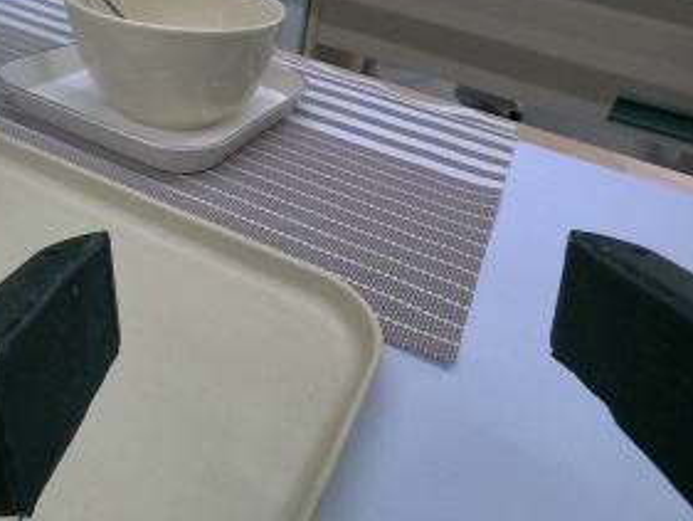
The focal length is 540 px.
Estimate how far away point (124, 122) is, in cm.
30.5
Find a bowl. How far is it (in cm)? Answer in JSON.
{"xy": [176, 58], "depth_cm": 26.1}
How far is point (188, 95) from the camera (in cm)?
28.0
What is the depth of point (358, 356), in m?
0.186
